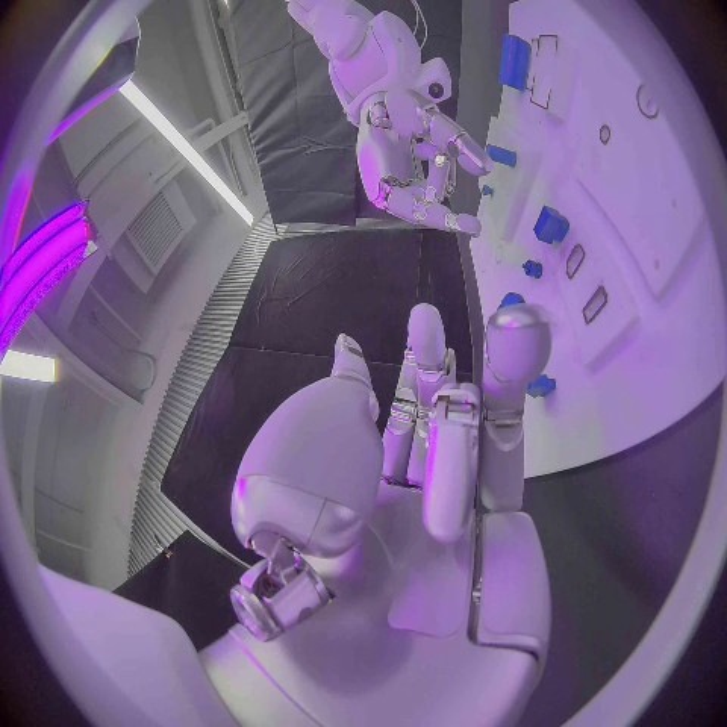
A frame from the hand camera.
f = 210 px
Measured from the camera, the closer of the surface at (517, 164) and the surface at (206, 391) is the surface at (517, 164).
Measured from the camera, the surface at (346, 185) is 1038 millimeters away.
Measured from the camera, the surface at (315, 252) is 1141 millimeters away.
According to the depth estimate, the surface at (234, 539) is 538 millimeters from the camera.
